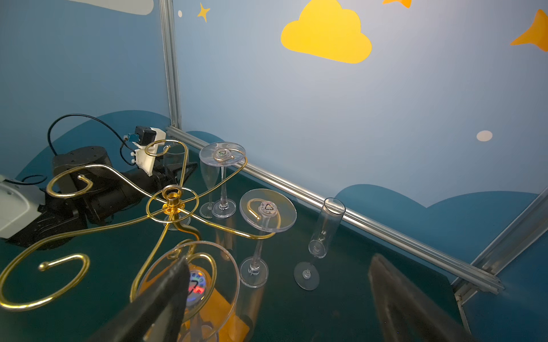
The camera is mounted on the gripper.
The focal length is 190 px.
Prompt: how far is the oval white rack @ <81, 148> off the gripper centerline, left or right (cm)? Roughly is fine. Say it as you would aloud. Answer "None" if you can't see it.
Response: None

